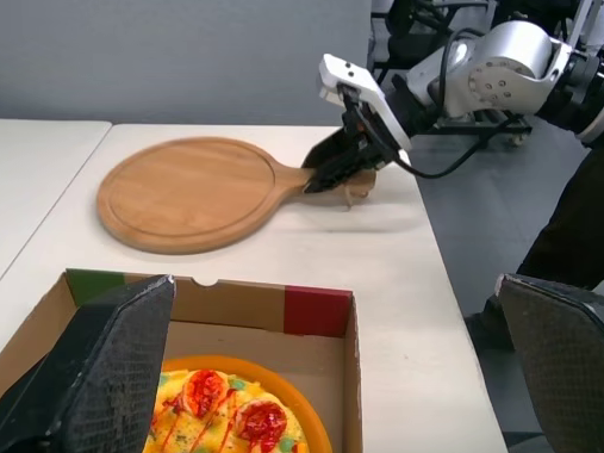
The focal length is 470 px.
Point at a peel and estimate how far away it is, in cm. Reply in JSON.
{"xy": [199, 191], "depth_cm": 48.8}
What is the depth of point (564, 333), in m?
0.08
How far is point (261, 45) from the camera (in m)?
0.61
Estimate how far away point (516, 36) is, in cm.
36.0
